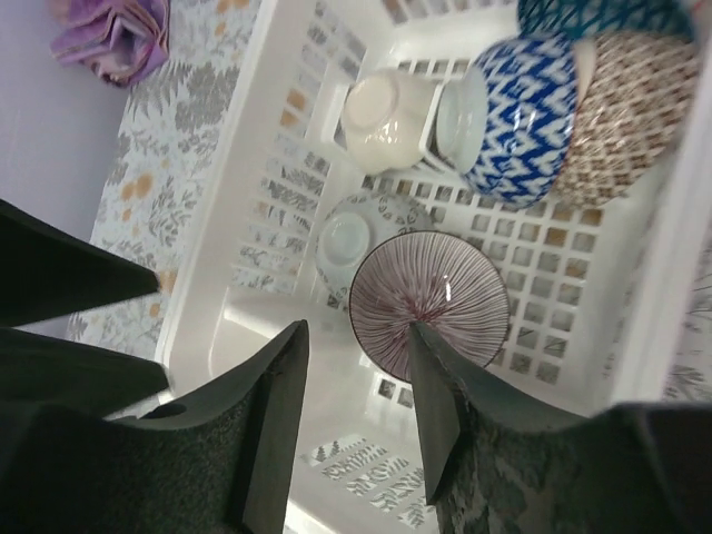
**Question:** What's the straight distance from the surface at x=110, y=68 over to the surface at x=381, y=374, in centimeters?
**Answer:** Looks like 62.9 cm.

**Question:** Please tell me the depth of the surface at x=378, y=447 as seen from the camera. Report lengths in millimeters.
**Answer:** Close to 356 mm.

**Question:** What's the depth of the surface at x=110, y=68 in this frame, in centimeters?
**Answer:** Roughly 65.7 cm from the viewpoint.

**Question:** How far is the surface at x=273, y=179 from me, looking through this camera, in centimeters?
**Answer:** The surface at x=273, y=179 sits about 37.3 cm away.

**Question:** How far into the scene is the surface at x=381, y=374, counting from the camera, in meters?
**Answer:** Depth: 0.384 m.

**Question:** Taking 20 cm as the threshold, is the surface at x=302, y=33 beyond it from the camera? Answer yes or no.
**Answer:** yes

